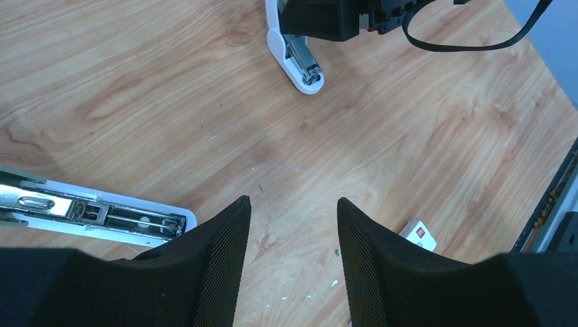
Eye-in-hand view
The straight-line distance between the gripper tips and the stapler at pixel x=53, y=206 is 13.2 centimetres.
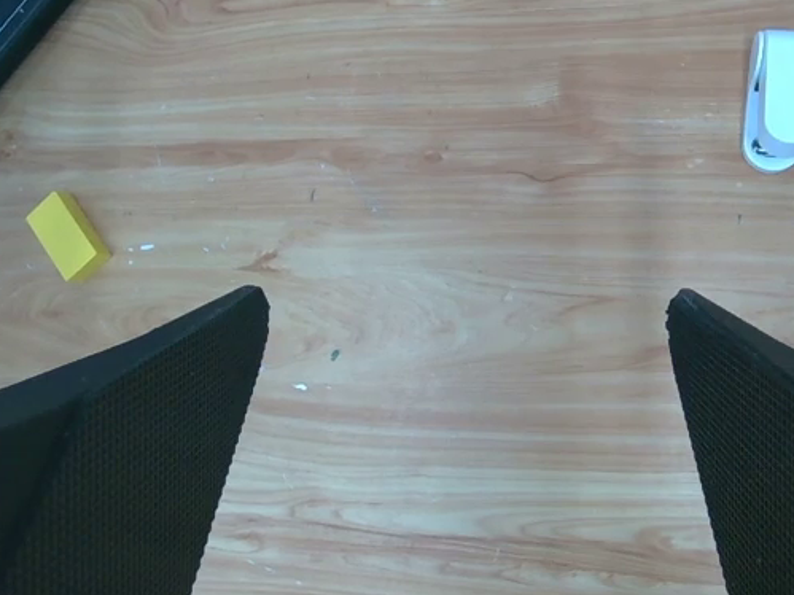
The straight-line distance between the gripper tips and the yellow block is 34.5 centimetres.
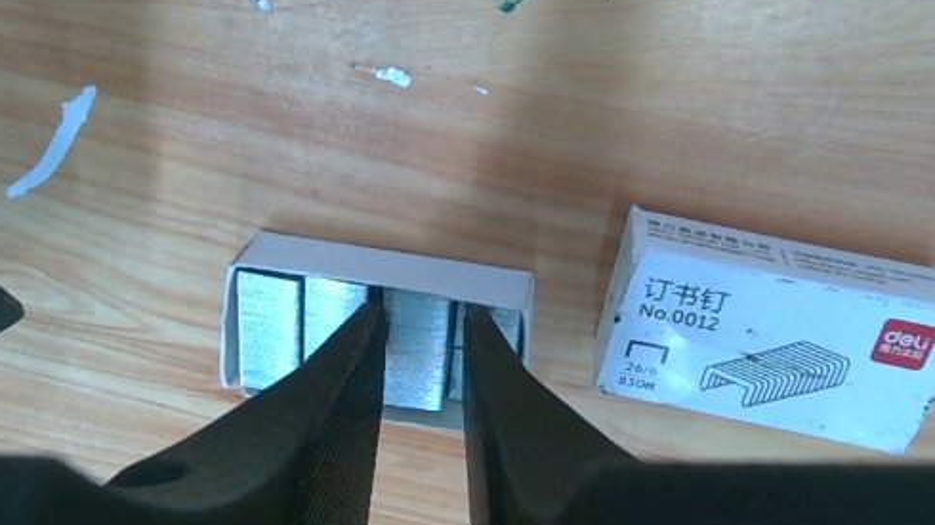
The straight-line distance between the gripper tips and the small white box at pixel x=779, y=333 is 6.1 centimetres.
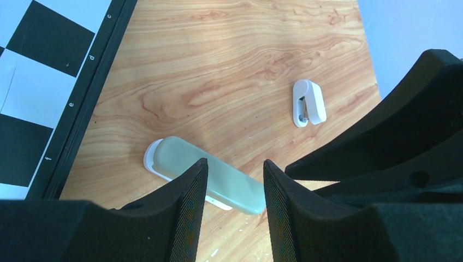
The straight-line distance between the gripper tips and the chessboard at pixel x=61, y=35 is 13.8 centimetres.
